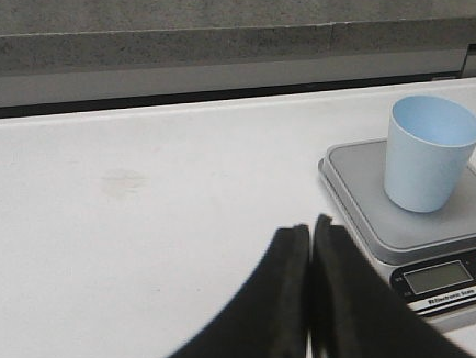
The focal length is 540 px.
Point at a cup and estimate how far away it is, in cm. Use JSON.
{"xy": [434, 133], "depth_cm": 47.6}
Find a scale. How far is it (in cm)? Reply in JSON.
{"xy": [459, 263], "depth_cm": 44.9}
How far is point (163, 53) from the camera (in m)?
0.589
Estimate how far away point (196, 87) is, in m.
0.642
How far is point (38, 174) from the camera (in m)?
0.515
